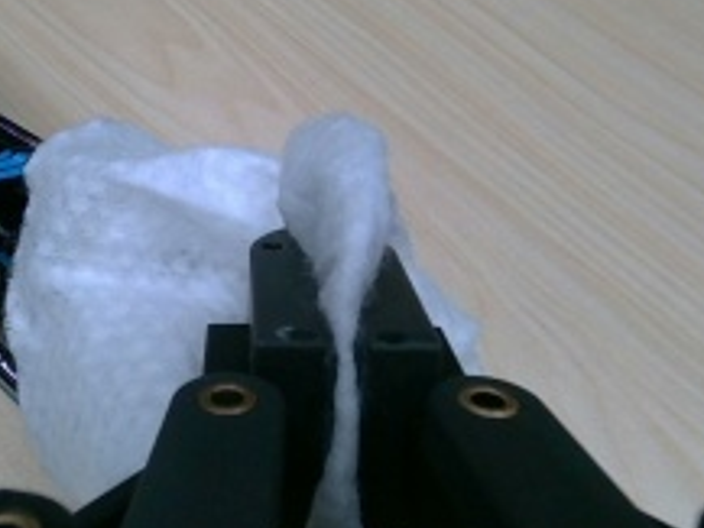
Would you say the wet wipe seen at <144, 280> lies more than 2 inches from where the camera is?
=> Yes.
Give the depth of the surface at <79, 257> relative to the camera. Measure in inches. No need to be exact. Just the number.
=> 4
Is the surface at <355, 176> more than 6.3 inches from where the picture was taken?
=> No.
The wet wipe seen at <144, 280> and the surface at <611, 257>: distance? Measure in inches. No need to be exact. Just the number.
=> 7
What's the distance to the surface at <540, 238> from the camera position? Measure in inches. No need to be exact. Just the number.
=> 9
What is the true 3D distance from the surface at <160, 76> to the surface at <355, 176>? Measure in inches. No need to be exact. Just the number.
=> 6
